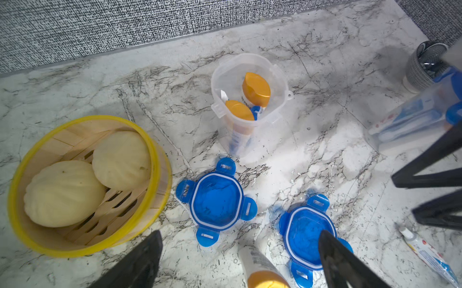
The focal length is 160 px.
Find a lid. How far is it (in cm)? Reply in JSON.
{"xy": [255, 86], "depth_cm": 18.9}
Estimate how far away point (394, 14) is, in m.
0.443
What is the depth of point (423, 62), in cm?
35.6
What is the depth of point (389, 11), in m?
0.446
